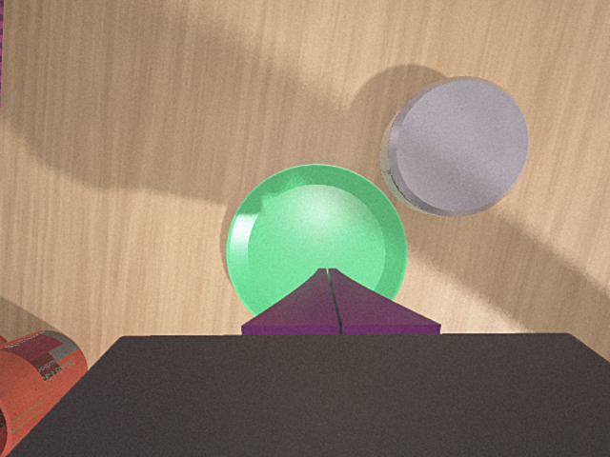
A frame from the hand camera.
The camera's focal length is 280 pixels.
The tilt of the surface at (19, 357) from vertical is 2°.
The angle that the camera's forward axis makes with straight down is 7°.
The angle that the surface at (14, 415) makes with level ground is 89°.
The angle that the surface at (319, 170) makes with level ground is 30°.
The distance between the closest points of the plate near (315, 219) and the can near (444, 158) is 0.5 centimeters.
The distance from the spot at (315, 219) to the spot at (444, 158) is 9.4 centimeters.
